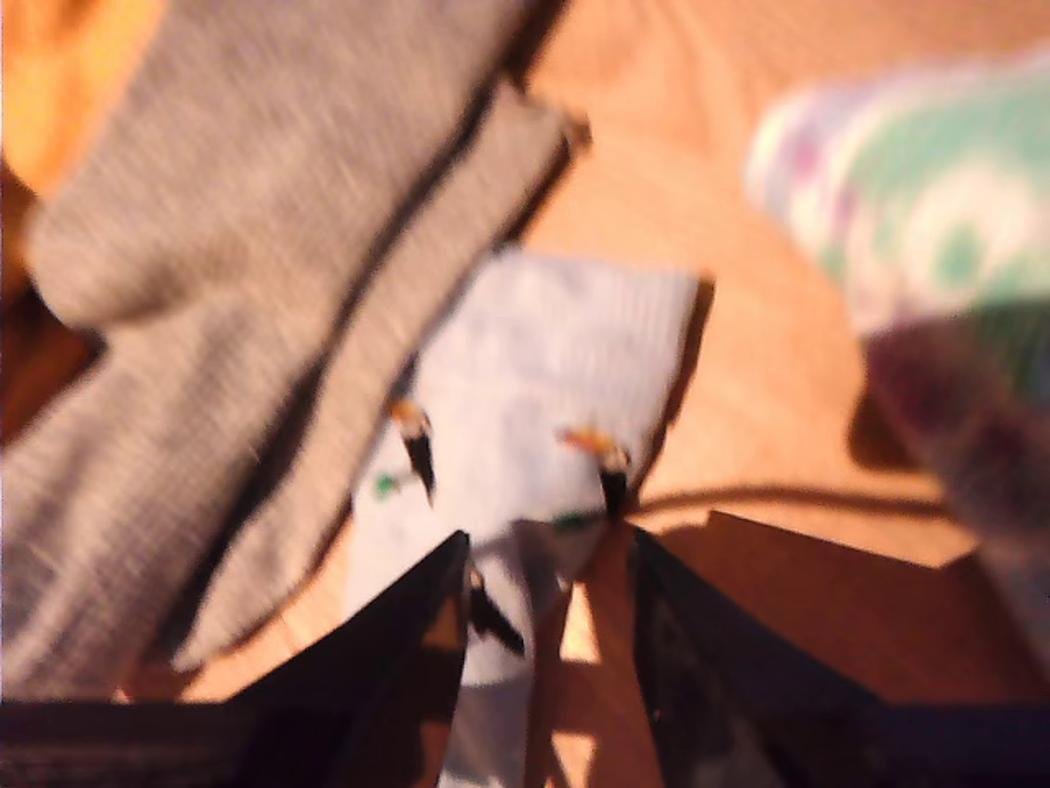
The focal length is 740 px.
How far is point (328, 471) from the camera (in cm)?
17.6
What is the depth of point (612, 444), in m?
0.151
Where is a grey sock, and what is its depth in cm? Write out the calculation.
Position in the image: (246, 279)
Edge pixels: (49, 198), (385, 408)
Size in pixels = sqrt((385 - 49)**2 + (408 - 198)**2) = 396 px
True size ~ 9.6 cm
Depth = focal length * true size / size in pixels = 740 * 9.6 / 396 = 17.9 cm
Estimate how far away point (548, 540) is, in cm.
15.4
